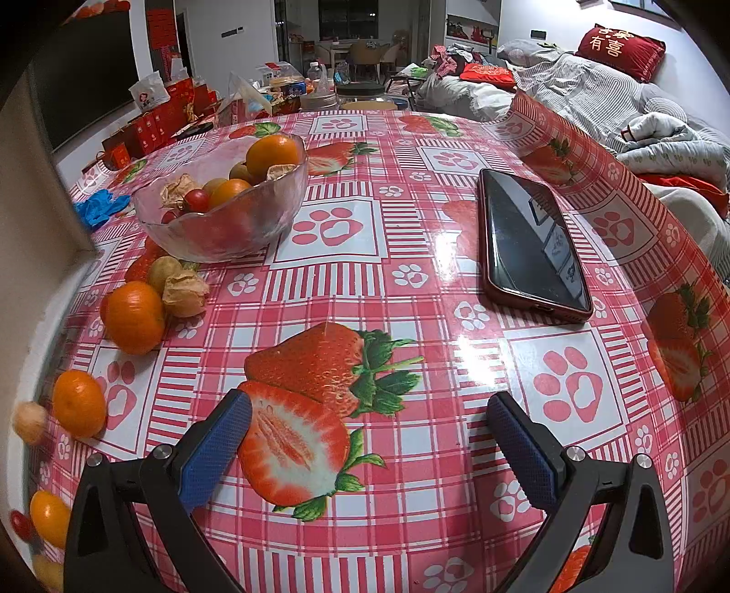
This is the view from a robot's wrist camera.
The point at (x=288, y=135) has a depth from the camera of 6.5 inches.
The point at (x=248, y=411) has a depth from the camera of 4.1 inches.
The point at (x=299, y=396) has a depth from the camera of 4.5 inches.
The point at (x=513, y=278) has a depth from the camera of 5.6 inches.
